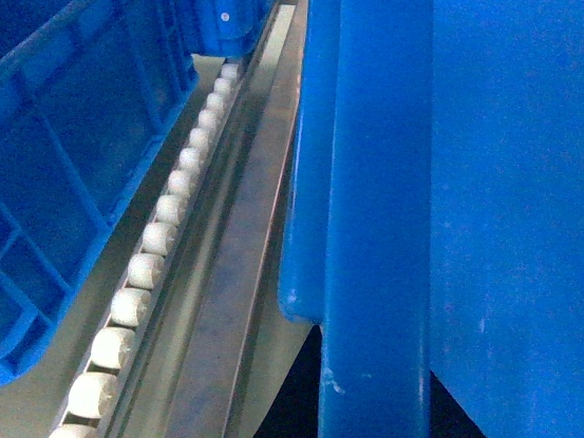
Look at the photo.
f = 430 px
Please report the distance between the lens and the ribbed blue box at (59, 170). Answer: approximately 12.2 in
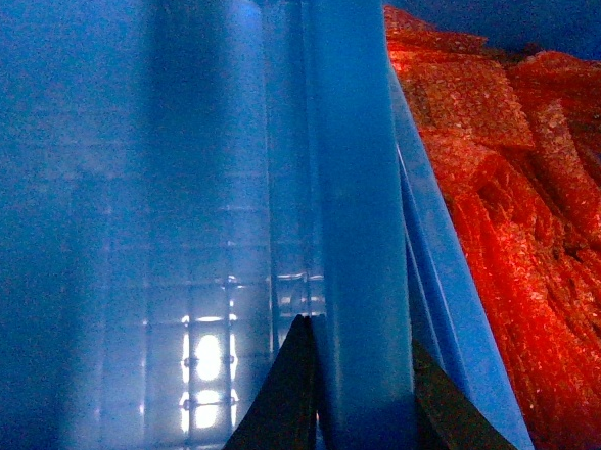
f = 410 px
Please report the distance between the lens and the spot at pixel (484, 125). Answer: approximately 15.2 in
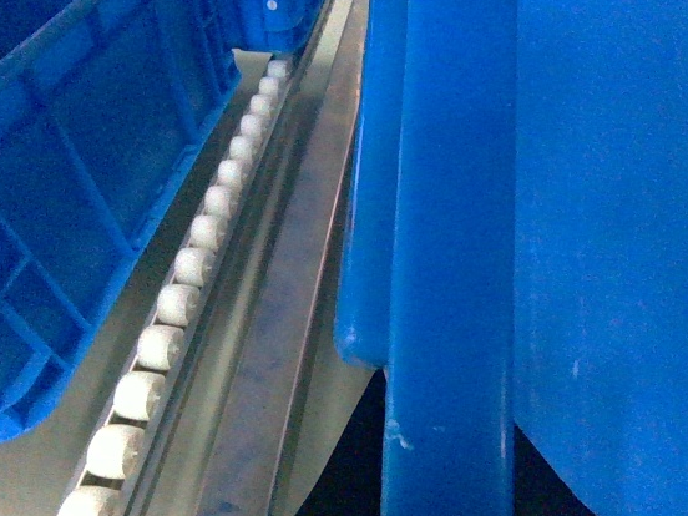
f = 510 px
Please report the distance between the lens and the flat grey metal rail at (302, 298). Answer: approximately 12.7 in
